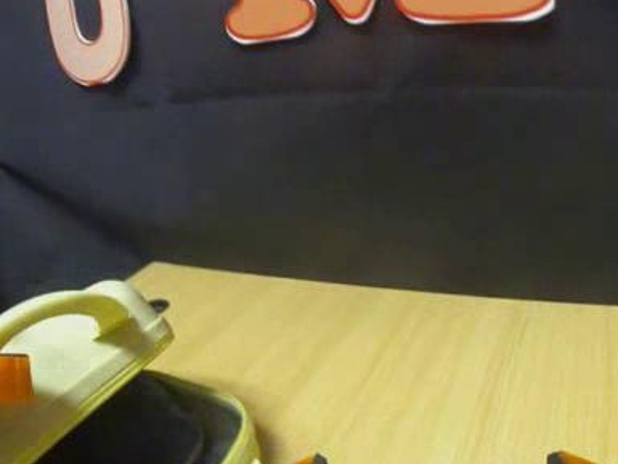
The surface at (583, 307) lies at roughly 21.9 in from the camera.
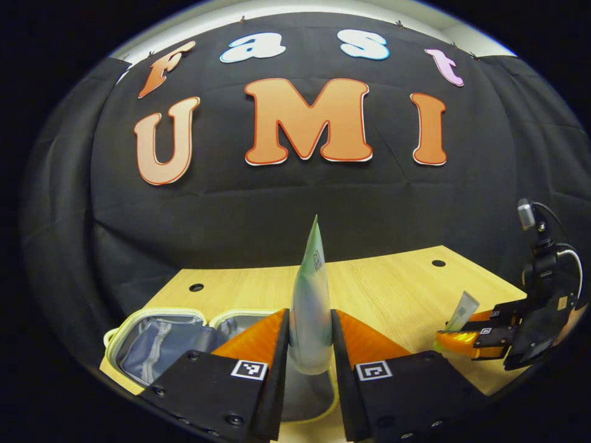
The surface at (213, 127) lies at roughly 20.5 in from the camera.
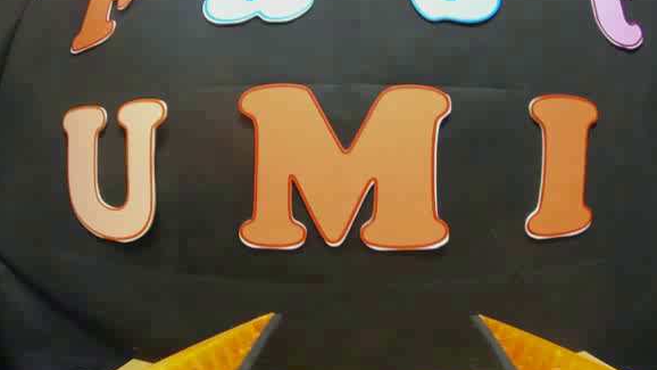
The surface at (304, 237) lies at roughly 26.3 in from the camera.
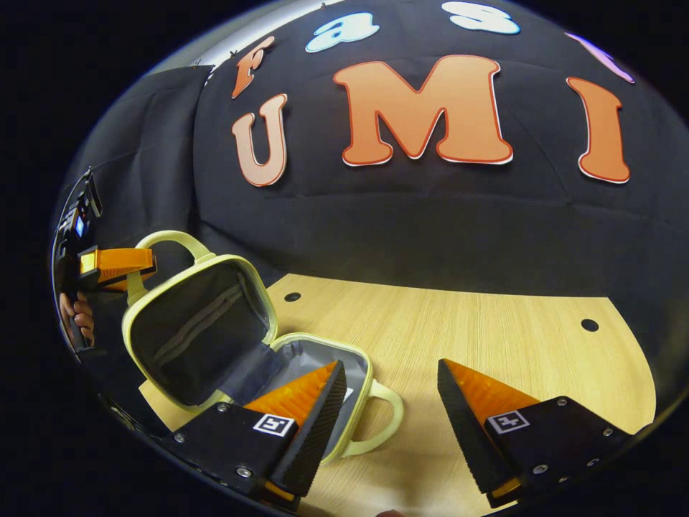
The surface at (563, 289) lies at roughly 15.2 in from the camera.
